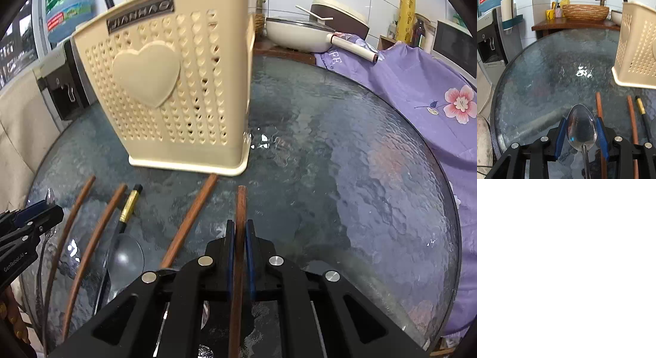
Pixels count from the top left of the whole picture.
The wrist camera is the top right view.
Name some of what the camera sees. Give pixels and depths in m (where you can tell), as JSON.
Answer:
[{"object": "cream holder", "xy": [649, 48], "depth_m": 0.110}, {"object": "metal spoon", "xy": [581, 130], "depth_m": 0.105}, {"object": "glass table", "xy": [542, 74]}]

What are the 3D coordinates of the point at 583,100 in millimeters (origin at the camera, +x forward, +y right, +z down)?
(167, 28, 19)

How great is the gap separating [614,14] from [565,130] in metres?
0.82

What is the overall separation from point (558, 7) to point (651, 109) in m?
1.07

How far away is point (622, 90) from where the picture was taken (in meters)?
0.17

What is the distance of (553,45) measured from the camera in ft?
1.10

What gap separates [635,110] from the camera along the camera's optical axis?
5.63 inches

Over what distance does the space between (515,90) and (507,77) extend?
0.07m

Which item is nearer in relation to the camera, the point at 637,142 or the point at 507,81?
the point at 637,142

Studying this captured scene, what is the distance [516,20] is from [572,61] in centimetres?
63.6

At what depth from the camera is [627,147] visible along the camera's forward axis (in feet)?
0.19

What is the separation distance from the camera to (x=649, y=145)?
0.169ft

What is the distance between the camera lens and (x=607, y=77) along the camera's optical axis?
0.20 metres

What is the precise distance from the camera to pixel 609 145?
0.220ft

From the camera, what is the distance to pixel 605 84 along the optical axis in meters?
0.19

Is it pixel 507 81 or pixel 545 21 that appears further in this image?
pixel 545 21

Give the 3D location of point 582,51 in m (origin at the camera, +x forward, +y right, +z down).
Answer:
(0.289, 0.044, -0.115)

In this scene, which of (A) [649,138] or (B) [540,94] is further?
(B) [540,94]
